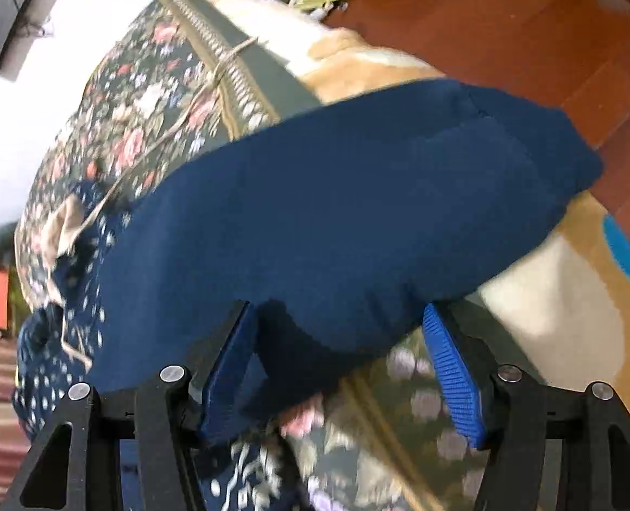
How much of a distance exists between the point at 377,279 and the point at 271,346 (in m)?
0.046

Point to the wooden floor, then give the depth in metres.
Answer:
(510,2), 0.602 metres

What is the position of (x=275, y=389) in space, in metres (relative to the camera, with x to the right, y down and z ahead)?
(-0.016, 0.052, 0.123)

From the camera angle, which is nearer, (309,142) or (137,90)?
(309,142)

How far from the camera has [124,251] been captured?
0.583 feet

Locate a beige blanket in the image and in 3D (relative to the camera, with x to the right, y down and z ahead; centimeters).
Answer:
[564, 300], at (9.4, 2.0, 10.1)

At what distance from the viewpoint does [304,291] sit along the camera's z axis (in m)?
0.120

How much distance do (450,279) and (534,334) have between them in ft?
0.130

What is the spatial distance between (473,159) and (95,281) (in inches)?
12.13

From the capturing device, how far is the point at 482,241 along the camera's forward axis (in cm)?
11.0

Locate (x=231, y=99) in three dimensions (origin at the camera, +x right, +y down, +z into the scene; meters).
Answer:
(-0.070, -0.126, 0.248)

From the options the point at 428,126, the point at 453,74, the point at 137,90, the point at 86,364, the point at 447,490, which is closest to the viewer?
the point at 447,490

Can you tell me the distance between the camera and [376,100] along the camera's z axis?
143 millimetres

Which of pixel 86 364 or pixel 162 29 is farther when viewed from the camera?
pixel 162 29

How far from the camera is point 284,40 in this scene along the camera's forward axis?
282mm

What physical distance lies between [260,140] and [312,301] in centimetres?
8.1

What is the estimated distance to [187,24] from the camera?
403mm

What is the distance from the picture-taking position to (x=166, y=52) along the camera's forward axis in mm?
399

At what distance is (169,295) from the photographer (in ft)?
0.462
